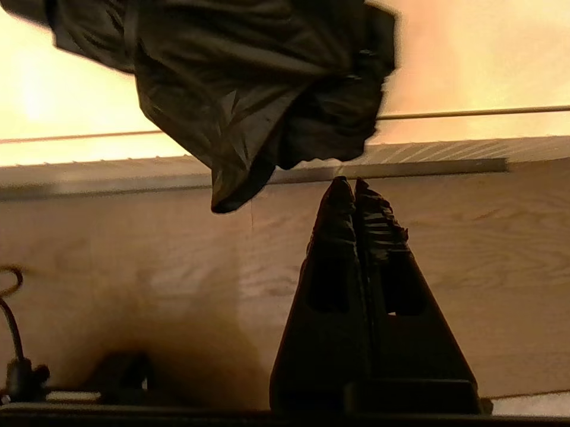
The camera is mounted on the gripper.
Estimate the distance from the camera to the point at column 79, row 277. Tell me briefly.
Depth: 79.0 cm.
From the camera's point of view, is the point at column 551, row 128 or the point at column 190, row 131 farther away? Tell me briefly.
The point at column 551, row 128, by depth.
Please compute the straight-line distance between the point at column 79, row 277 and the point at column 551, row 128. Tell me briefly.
The distance is about 82.2 cm.
